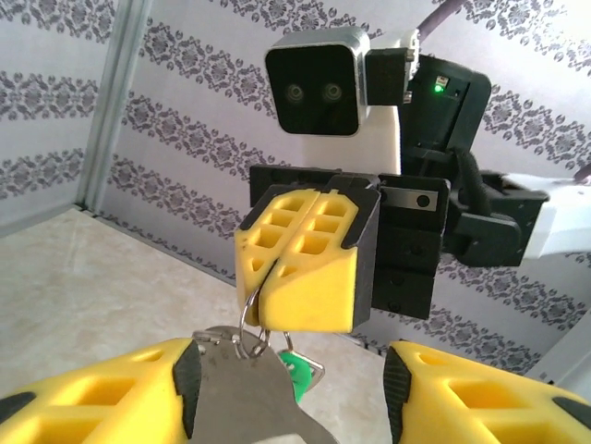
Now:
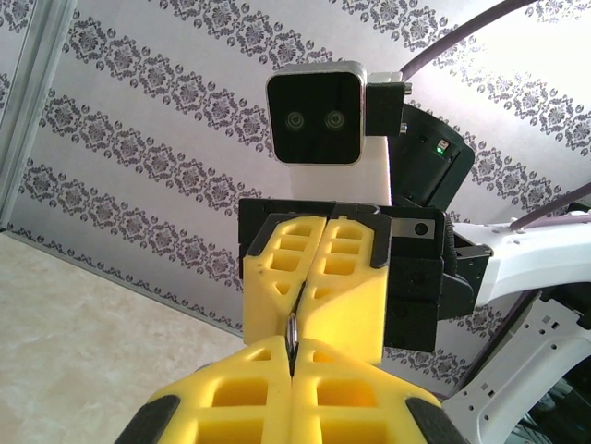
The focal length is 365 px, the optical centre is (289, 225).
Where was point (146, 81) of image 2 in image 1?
[210, 77]
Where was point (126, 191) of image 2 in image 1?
[195, 180]
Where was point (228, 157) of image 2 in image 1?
[286, 145]
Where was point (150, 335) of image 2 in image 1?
[216, 310]
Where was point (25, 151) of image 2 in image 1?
[111, 147]
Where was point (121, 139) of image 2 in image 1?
[189, 132]
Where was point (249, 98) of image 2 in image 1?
hidden
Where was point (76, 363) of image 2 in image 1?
[152, 330]
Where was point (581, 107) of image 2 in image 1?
out of view
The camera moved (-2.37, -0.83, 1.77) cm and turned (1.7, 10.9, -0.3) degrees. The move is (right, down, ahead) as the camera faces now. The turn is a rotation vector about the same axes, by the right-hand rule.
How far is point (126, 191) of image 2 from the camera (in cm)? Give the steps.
Same point in image 1: (195, 180)
Lens distortion: small
With the camera's turn undone = (195, 180) rotated by (-1.7, -10.9, 0.3) degrees = (117, 187)
Disparity in x = 117 − 126 = -9 px, too small to triangulate
Depth by eye ≈ 66.8 cm
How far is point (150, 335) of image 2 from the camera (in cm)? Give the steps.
Same point in image 1: (216, 310)
Lens distortion: small
With the camera's turn undone = (216, 310) rotated by (-1.7, -10.9, 0.3) degrees = (139, 326)
Disparity in x = 139 − 150 = -11 px
Pixels from centre = 139 − 289 = -150 px
Depth = (focal length × move right − pixels from centre × move ahead) ÷ disparity = (365 × (-2.37) − (-150) × 1.77) ÷ (-11) = (-865.05 − (-265.5)) ÷ (-11) = -599.55 ÷ (-11) = 54.5 cm
